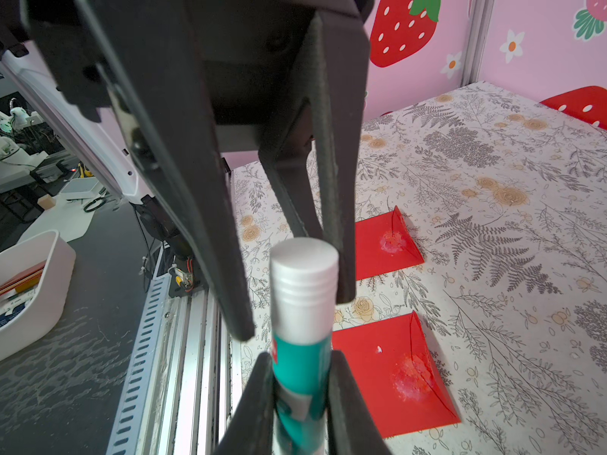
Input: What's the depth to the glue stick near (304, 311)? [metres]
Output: 0.071 m.
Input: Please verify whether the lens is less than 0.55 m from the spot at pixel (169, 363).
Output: Yep.
